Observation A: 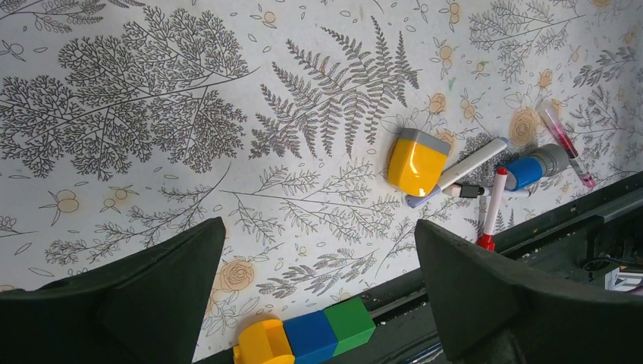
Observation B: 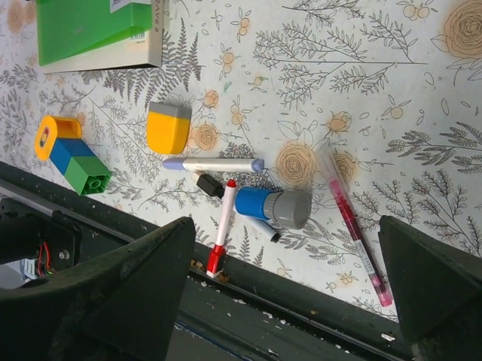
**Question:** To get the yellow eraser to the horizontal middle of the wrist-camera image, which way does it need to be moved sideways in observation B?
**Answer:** Right.

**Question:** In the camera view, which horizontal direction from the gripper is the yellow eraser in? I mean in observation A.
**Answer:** Right.

